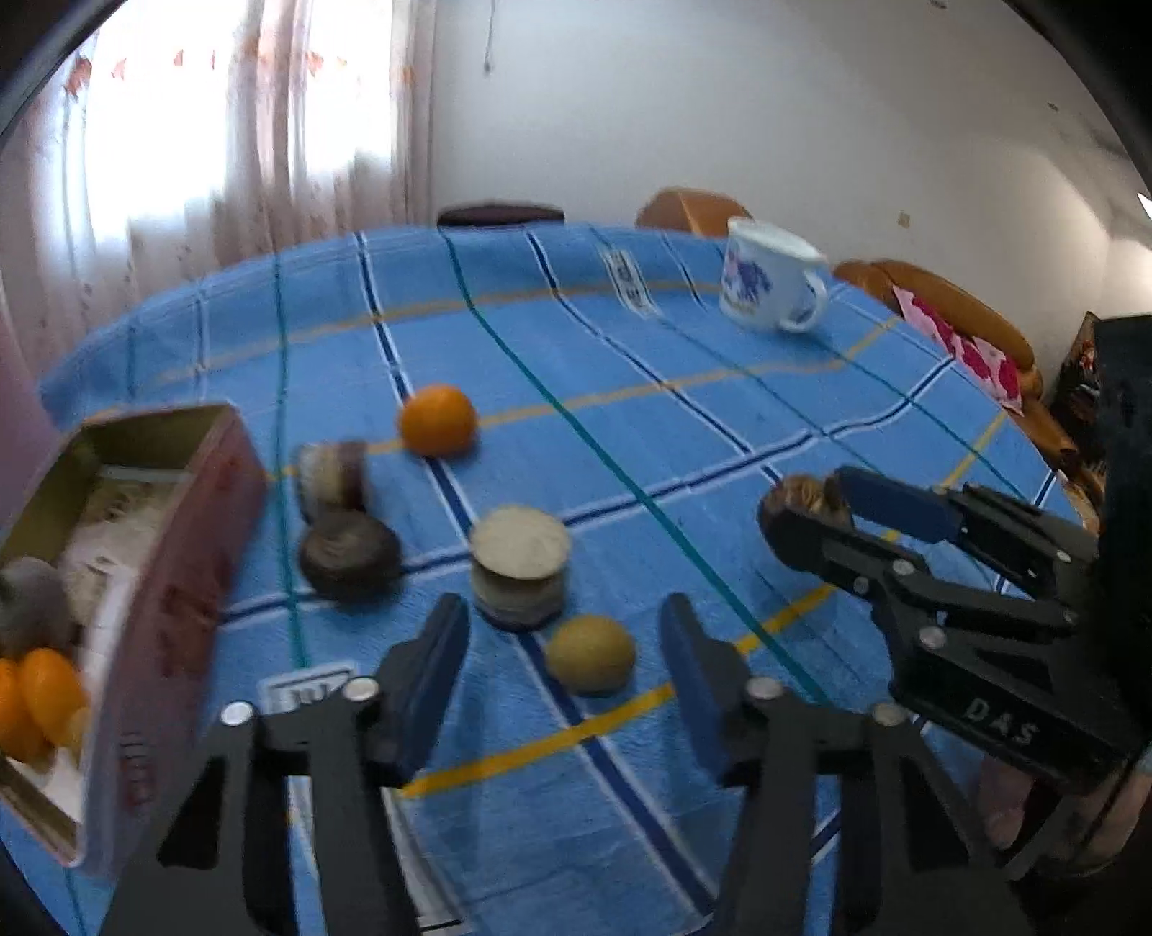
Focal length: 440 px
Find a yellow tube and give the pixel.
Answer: This photo doesn't show any yellow tube.
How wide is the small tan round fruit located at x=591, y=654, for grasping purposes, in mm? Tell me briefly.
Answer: About 28 mm across.
